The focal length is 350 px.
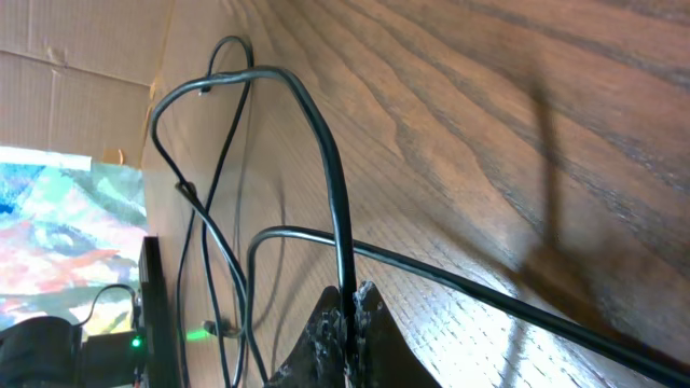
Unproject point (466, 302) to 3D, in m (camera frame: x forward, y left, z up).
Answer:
(0.119, -0.042, -0.037)

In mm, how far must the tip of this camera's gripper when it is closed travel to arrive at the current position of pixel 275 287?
145

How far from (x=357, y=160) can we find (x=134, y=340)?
43.0 cm

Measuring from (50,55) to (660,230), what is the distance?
3.030 ft

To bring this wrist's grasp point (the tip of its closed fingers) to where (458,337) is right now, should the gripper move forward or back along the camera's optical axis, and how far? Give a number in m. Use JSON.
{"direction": "forward", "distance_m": 0.025}

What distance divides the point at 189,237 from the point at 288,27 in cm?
28.1

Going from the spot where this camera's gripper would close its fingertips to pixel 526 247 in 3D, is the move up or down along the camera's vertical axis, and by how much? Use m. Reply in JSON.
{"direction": "up", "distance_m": 0.018}

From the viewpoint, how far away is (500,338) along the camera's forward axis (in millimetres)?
108

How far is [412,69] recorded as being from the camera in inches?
5.86

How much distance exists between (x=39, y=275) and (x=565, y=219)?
104.1 centimetres

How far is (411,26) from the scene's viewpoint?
0.152 metres

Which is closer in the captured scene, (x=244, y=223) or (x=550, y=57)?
(x=550, y=57)

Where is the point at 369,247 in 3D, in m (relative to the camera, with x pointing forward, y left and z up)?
(0.154, -0.012, -0.024)

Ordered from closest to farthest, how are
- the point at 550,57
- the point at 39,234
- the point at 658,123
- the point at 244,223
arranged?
the point at 658,123
the point at 550,57
the point at 244,223
the point at 39,234

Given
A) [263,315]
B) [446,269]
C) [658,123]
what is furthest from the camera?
[263,315]

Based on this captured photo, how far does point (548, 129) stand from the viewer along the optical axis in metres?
0.103

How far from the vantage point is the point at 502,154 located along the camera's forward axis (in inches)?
4.44

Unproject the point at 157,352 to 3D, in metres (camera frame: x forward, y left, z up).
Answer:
(0.422, 0.224, -0.196)

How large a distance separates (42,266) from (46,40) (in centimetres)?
49.3

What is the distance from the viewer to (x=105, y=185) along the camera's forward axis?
816 mm

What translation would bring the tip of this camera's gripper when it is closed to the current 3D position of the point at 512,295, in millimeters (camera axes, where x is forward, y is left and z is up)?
(11, -52, 3)

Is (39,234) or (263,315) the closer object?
(263,315)

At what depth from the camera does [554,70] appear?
103mm

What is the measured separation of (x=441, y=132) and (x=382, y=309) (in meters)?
0.081

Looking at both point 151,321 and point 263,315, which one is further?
point 151,321

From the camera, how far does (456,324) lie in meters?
0.121

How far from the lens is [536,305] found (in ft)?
0.329
